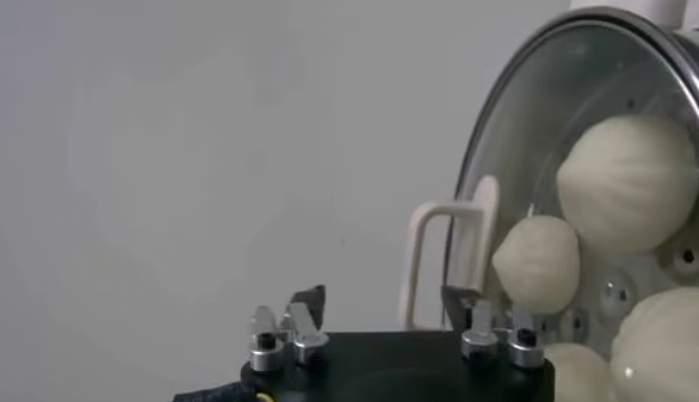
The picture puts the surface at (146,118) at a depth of 546 mm.
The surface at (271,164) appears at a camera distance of 548 mm.
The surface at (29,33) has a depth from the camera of 534 mm.
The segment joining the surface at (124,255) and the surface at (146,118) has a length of 200 mm.
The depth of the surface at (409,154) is 551 mm.
